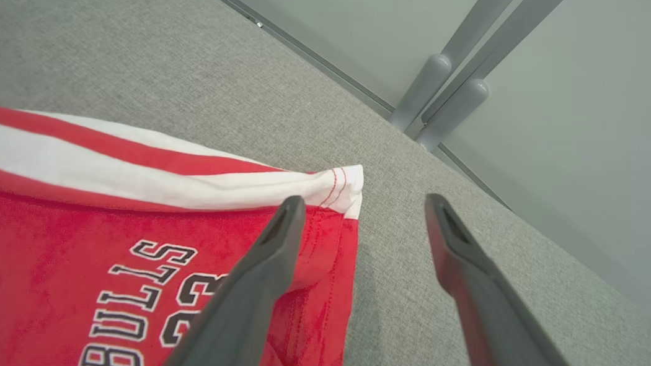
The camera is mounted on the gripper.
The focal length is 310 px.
How much distance separates the camera from the spot at pixel (x=39, y=148), in mm? Roughly is fine. Format: JSON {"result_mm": 135}
How much distance separates the camera from the spot at pixel (x=459, y=233), in mm? Roughly is fine. Format: JSON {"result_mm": 84}
How much distance separates the camera from the spot at pixel (x=499, y=36), in mm? Roughly is fine. Format: JSON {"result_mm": 380}
How much distance separates the camera from the spot at pixel (x=84, y=139), in mm? Roughly is fine. Format: JSON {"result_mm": 144}
How much distance separates the camera from the spot at pixel (x=475, y=133), in mm? Roughly is fine. Format: JSON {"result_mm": 517}
How much distance separates the camera from the spot at pixel (x=208, y=285), in mm? Roughly is fine. Format: JSON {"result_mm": 148}
